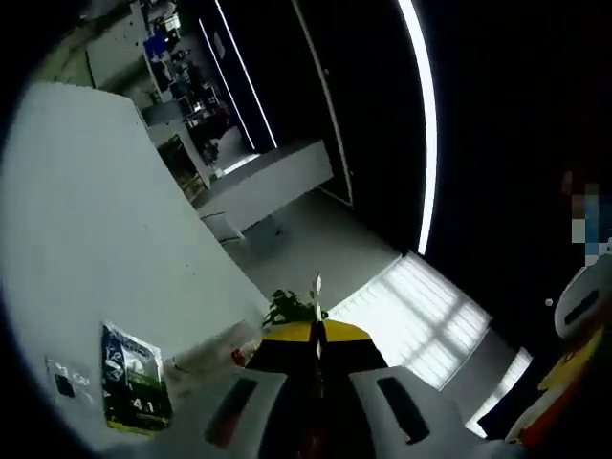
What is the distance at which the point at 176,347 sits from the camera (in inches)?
10.85

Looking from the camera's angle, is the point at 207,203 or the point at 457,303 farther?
the point at 207,203

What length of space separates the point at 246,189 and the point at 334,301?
200.5cm

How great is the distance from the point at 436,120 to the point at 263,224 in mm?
3423

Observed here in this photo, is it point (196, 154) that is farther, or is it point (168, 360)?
point (196, 154)

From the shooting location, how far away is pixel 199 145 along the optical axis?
9.654 feet

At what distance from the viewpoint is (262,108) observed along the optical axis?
4.169 meters

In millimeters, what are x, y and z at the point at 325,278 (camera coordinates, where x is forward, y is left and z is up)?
(2829, -221, -718)

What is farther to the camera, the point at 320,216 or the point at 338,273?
the point at 320,216

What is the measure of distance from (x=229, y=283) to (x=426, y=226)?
2072 millimetres

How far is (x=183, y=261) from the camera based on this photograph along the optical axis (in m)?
0.547

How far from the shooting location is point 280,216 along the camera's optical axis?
3.981 meters

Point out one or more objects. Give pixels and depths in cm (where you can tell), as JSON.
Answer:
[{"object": "small white tag", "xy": [67, 381]}, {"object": "small green plant", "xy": [290, 306], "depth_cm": 99.8}]

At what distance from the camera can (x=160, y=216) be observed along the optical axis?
0.533m

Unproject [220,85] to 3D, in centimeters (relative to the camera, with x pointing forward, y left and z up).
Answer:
(412.3, 247.5, 394.0)

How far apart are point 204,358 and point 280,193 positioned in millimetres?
3045

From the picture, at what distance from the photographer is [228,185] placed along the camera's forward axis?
2768mm

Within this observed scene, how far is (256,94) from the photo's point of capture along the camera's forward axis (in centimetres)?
398.3
